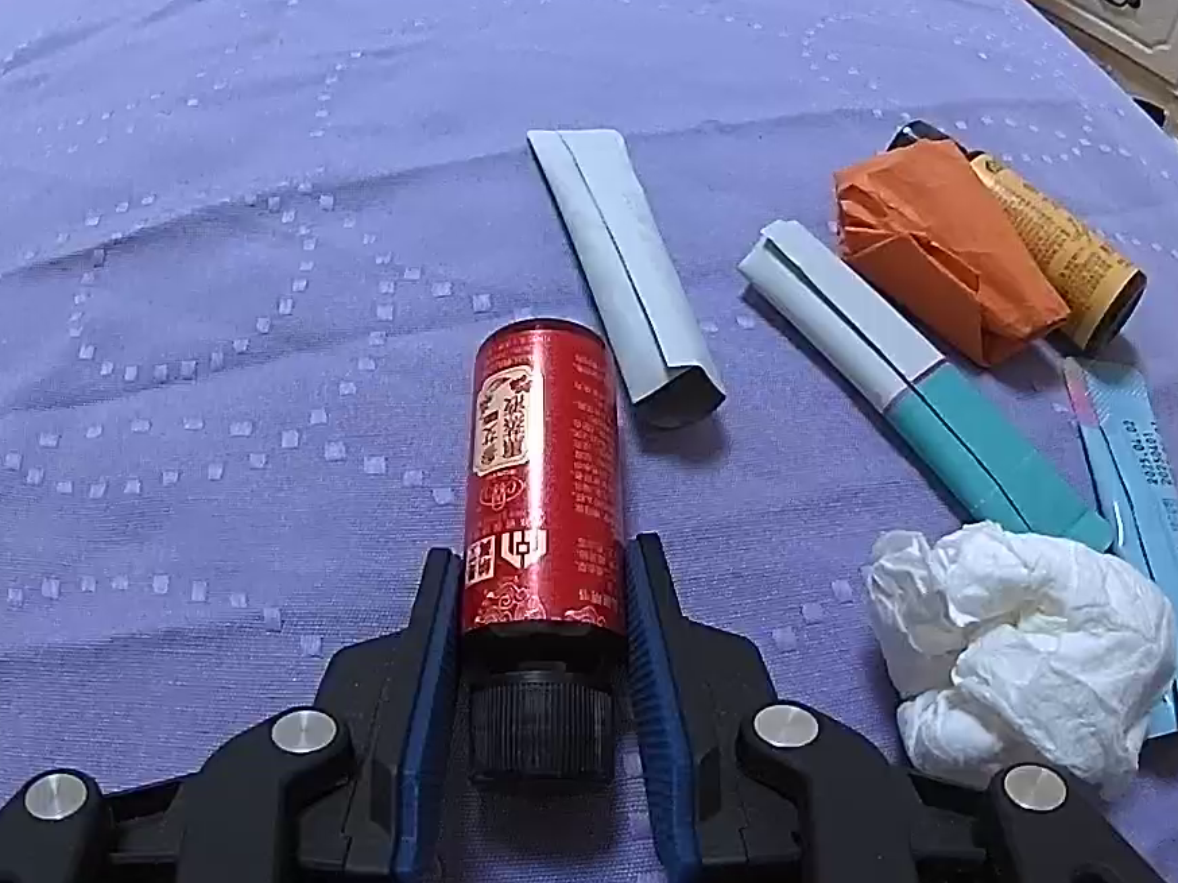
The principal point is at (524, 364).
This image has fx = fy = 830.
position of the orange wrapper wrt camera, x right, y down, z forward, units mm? (85, -26, 159)
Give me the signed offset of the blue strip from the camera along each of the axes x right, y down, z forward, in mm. (117, 29, 128)
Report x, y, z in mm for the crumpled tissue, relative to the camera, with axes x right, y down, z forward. (62, 38, 90)
